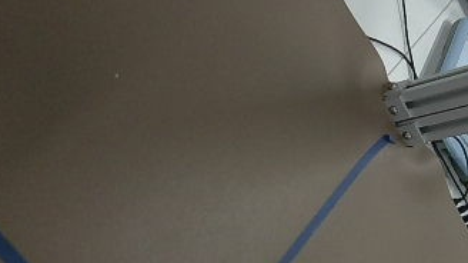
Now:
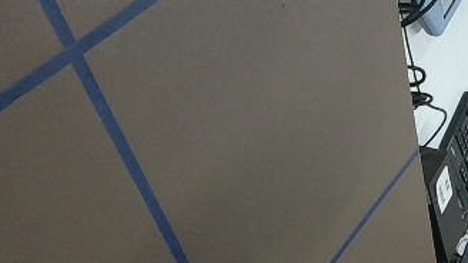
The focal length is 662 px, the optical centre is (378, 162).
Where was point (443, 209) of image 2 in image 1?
out of view
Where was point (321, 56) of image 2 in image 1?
out of view
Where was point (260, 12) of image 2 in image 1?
out of view
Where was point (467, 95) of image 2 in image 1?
out of view
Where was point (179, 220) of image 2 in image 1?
out of view
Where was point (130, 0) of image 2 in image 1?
out of view
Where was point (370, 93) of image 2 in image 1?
out of view
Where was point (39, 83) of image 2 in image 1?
out of view
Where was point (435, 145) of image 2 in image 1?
out of view
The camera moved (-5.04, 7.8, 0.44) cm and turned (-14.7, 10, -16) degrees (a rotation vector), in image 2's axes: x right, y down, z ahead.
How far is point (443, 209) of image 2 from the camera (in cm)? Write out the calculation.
Match in image 1: out of view, so can't triangulate
Estimated depth ≈ 116.8 cm
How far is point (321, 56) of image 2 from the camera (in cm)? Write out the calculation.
Match in image 1: out of view, so can't triangulate
Estimated depth ≈ 67.2 cm
